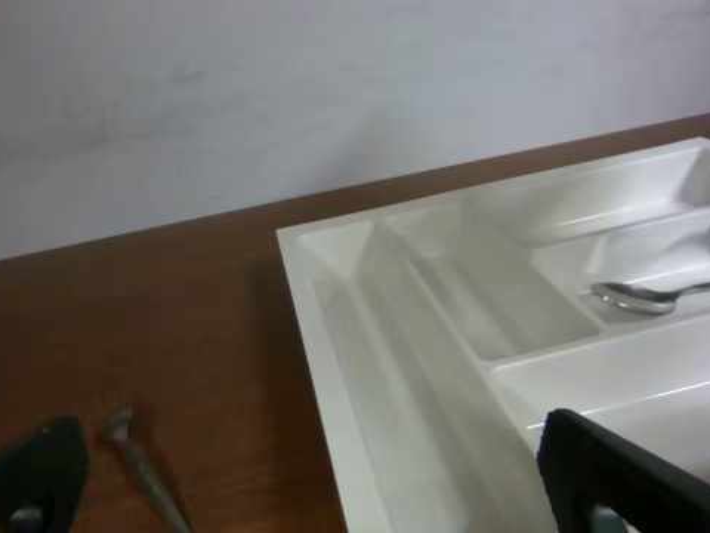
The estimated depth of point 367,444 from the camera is 29.3 centimetres.
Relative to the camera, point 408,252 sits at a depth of 45.7 centimetres.
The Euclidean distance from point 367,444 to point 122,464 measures 15.7 centimetres.
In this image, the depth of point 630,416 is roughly 29.4 centimetres.
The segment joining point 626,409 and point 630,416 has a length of 0.5 centimetres.
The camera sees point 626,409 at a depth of 29.8 centimetres.
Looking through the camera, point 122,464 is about 29.4 centimetres away.
